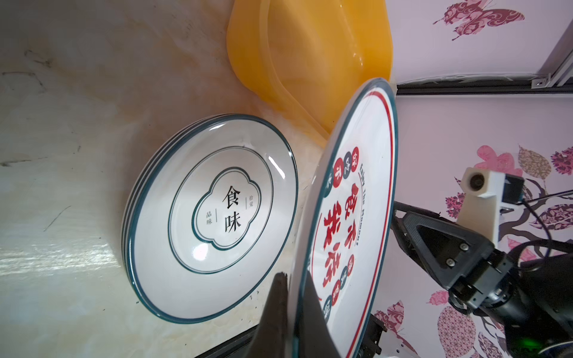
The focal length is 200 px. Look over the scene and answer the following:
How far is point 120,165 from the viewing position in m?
0.154

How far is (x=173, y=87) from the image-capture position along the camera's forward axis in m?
0.173

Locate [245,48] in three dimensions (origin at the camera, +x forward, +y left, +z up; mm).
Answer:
(169, 37, 96)

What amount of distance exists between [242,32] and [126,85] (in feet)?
0.316

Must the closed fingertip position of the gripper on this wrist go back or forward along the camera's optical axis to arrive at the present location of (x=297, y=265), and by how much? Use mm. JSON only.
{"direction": "back", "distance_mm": 18}

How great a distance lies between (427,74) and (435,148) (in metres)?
0.266

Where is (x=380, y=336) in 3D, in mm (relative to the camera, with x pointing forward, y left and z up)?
(447, -204, -345)

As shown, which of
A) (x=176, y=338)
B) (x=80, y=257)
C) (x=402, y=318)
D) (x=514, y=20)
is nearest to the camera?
(x=80, y=257)

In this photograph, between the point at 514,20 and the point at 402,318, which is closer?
the point at 514,20

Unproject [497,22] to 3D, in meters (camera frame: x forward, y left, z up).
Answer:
(0.527, -0.551, 0.366)

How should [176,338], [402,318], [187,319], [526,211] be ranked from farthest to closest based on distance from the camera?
1. [402,318]
2. [526,211]
3. [176,338]
4. [187,319]

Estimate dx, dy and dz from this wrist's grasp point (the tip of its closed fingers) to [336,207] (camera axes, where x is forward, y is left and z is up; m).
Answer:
(0.051, -0.035, 0.026)

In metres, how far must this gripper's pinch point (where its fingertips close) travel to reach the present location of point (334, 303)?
0.106

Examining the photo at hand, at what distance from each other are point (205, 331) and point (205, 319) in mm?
78

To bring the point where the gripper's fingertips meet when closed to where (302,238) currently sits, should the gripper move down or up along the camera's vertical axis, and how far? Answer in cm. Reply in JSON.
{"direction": "up", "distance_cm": 2.6}

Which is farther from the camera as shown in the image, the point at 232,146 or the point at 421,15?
the point at 421,15

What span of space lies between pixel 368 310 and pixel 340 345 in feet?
0.193

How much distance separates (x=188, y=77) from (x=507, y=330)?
459 millimetres

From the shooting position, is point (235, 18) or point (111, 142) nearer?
point (111, 142)

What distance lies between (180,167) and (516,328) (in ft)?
1.387

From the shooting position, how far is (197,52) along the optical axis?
0.183 m

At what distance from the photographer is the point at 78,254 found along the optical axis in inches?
5.68

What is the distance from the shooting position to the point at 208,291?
0.209m

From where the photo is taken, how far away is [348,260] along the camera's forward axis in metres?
0.186

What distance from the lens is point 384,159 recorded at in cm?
19.6

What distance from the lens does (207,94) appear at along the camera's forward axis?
19.8 centimetres

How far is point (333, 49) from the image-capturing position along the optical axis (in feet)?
1.169
